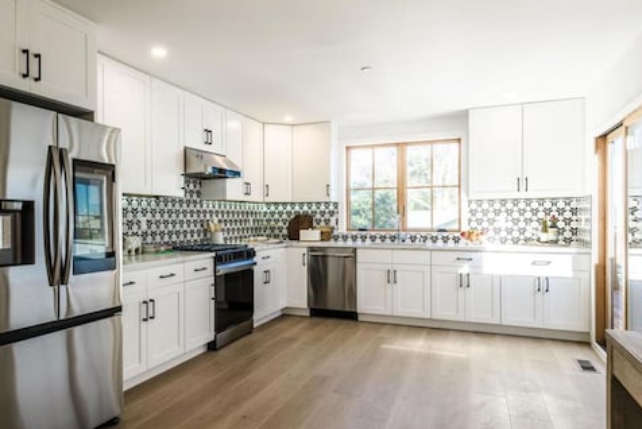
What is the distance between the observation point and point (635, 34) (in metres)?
3.27

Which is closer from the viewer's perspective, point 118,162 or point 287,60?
point 118,162

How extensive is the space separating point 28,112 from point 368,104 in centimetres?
354

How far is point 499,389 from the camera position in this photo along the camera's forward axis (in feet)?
10.8

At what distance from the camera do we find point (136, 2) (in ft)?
8.30

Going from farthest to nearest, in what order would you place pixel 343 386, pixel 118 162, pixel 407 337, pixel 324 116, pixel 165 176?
pixel 324 116, pixel 407 337, pixel 165 176, pixel 343 386, pixel 118 162

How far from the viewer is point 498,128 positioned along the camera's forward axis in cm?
506

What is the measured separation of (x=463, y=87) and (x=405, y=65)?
0.90 metres

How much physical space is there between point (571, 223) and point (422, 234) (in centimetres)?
155

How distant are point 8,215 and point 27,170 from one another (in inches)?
9.0

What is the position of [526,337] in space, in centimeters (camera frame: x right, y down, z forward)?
(204, 124, 471)

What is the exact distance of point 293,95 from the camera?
4513 millimetres

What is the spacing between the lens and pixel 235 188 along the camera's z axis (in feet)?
16.2

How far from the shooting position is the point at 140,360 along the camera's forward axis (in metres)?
3.10

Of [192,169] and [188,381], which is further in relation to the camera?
[192,169]

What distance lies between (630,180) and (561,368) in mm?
1540

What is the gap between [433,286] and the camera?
4.98 meters

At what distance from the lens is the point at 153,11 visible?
265 centimetres

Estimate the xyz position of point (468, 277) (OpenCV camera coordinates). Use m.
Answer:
(1.52, 0.66, 4.88)

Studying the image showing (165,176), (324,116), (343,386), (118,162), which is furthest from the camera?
(324,116)

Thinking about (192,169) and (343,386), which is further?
(192,169)

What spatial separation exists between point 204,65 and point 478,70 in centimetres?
224

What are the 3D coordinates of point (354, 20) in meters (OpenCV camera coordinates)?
(0.20, -1.20, 2.88)
